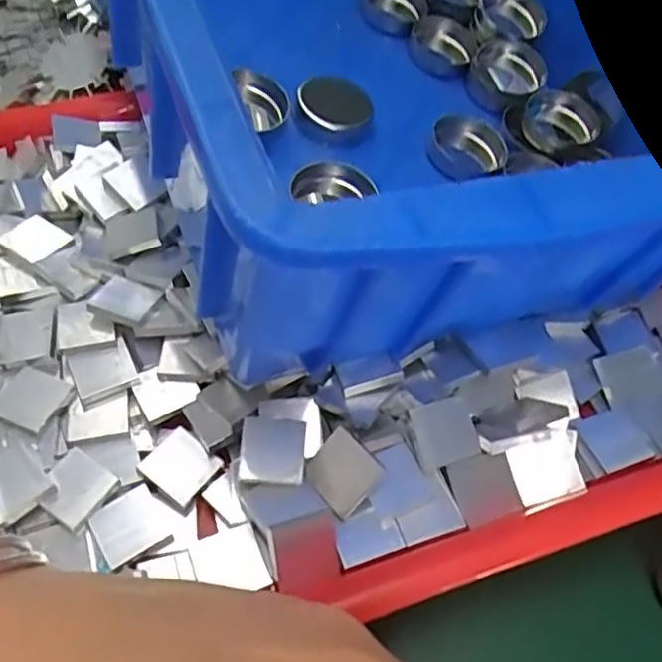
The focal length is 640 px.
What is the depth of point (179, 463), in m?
0.214
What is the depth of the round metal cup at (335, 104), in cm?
25.6
